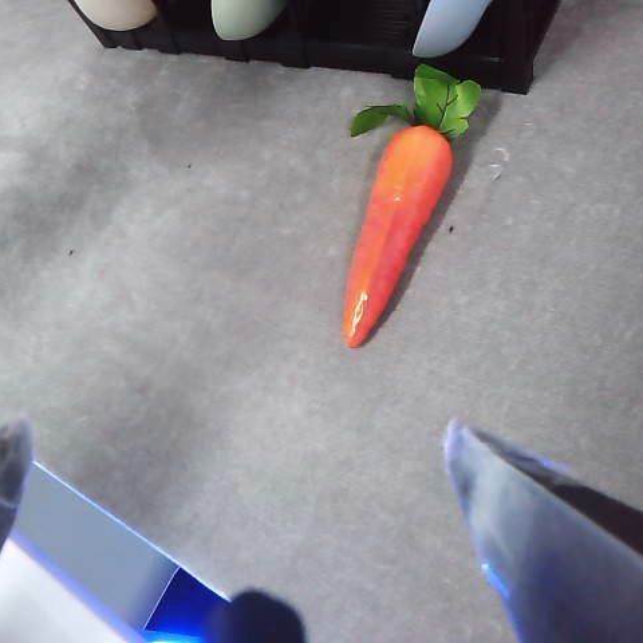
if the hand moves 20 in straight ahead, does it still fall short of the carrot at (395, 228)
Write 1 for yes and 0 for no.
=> 0
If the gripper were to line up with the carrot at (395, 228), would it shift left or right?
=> right
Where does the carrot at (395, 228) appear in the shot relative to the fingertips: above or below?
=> above
